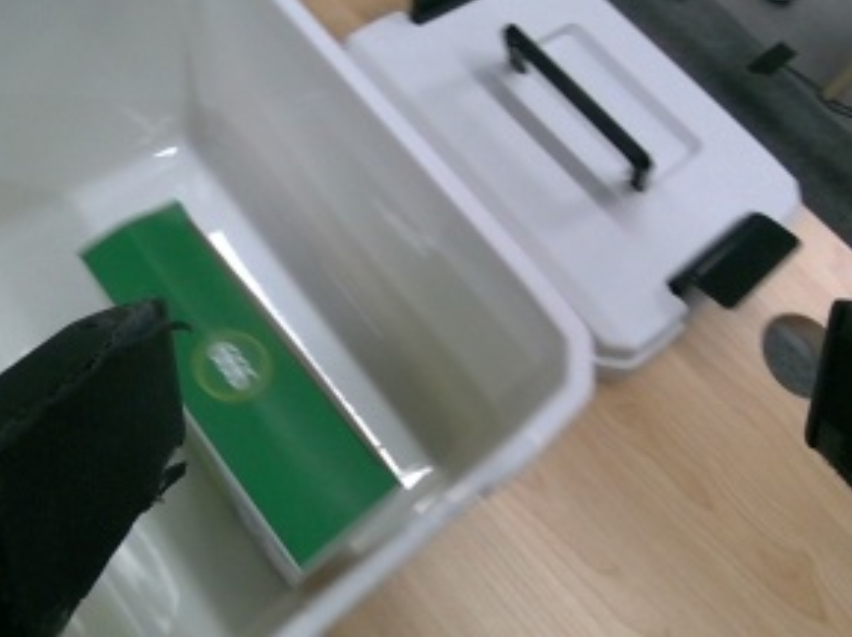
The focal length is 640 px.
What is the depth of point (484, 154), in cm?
32.6
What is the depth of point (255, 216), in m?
0.316
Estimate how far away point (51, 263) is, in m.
0.291
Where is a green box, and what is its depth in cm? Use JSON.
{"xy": [311, 476], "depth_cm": 13.8}
